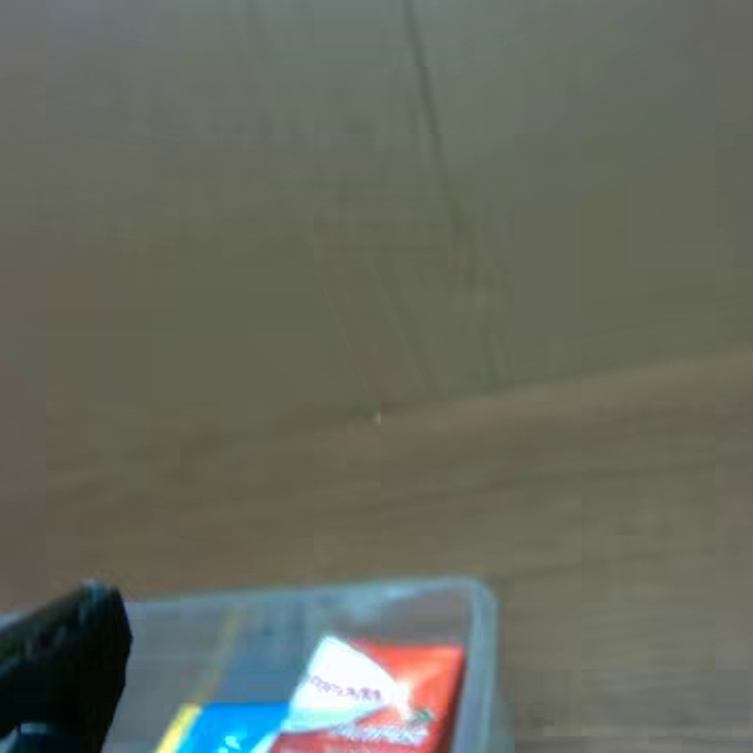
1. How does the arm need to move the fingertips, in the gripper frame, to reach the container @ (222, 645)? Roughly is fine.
left: 5 inches, down: 8 inches, forward: 7 inches
